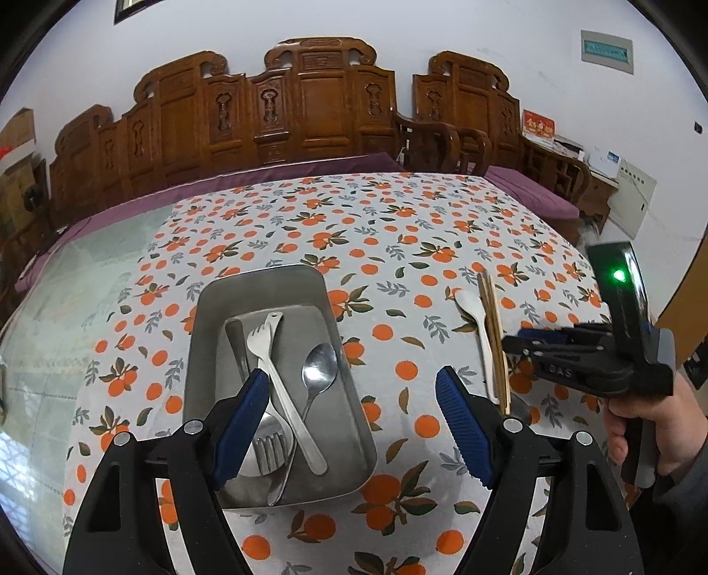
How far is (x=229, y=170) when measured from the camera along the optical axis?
106.5cm

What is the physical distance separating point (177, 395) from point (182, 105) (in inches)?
53.81

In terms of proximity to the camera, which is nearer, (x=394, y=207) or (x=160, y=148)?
(x=394, y=207)

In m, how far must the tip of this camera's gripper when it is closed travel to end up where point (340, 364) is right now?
0.094

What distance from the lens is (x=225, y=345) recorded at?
25.4 cm

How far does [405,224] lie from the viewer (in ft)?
1.440

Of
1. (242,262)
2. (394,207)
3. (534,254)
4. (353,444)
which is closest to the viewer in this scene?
(353,444)

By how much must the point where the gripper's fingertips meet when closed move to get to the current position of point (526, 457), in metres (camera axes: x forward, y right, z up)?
(-0.075, 0.049, -0.010)

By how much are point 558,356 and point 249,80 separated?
1428mm

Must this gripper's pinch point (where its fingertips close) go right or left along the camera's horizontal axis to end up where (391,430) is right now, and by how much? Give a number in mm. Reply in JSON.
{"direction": "right", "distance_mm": 30}

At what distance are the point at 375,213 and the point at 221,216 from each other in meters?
0.301

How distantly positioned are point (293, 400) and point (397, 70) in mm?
1475

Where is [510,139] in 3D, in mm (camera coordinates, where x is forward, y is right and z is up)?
(1192, 918, 946)

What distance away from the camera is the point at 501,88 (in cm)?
102.6

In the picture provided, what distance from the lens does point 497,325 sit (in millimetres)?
259

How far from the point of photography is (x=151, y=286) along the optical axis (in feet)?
1.057

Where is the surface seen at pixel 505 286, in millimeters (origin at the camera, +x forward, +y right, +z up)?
(331, 208, 20)

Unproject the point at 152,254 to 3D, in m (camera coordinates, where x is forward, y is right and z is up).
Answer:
(0.385, -0.359, 0.084)

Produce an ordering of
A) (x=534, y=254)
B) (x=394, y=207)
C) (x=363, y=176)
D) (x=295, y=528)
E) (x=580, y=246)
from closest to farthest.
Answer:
1. (x=295, y=528)
2. (x=534, y=254)
3. (x=394, y=207)
4. (x=363, y=176)
5. (x=580, y=246)

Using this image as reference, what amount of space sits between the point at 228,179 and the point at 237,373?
1.038m

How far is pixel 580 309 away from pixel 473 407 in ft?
1.194

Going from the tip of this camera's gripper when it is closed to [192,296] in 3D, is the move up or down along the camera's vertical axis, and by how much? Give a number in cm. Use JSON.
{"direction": "up", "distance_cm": 4.1}

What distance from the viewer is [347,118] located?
3.490ft

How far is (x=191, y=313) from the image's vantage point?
286 millimetres

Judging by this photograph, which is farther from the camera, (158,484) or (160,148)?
(160,148)

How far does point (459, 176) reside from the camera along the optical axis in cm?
67.1
